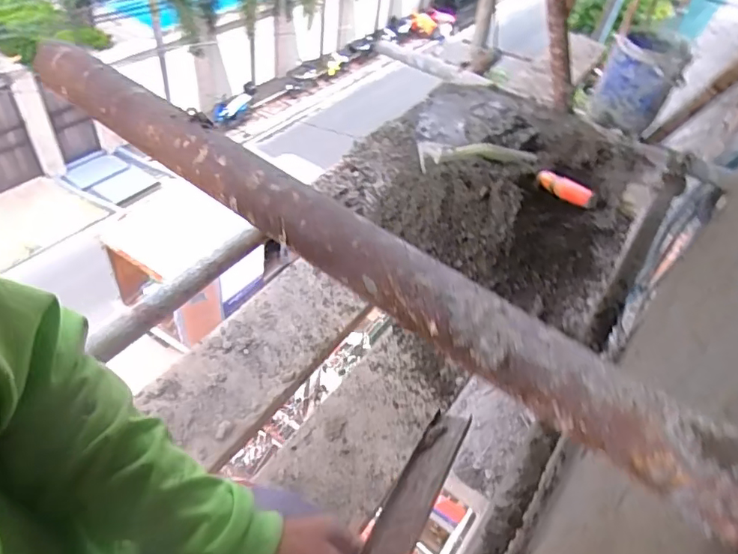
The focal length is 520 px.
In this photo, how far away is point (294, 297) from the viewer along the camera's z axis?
0.851 metres

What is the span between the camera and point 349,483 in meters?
0.660

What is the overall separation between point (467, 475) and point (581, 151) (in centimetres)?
109.3

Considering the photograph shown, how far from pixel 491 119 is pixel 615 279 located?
448 millimetres

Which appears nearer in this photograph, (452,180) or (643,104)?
(452,180)

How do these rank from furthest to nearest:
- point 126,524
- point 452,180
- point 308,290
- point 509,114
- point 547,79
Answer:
point 547,79
point 509,114
point 452,180
point 308,290
point 126,524

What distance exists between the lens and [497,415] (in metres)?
1.914

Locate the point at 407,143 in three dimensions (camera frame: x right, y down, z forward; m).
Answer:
(0.082, -0.288, 1.150)

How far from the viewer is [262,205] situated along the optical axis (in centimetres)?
36.5

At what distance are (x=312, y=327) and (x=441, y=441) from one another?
1.151 ft

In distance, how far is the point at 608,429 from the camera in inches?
11.06

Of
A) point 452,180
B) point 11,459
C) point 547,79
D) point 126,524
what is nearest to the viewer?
point 11,459

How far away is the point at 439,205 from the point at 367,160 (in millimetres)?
231

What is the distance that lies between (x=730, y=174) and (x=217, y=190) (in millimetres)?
1492

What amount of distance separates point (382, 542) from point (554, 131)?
3.835ft

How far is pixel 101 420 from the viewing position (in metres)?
0.330

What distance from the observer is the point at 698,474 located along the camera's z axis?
263 mm

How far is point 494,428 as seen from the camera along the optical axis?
6.116ft

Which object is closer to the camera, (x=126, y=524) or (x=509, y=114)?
(x=126, y=524)

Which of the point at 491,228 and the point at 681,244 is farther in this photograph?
the point at 681,244

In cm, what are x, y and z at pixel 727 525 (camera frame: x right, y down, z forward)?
(17.8, 12.4, 26.1)

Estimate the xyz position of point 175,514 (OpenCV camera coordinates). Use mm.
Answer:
(-132, 162, 338)

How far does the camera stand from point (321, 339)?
0.800 m
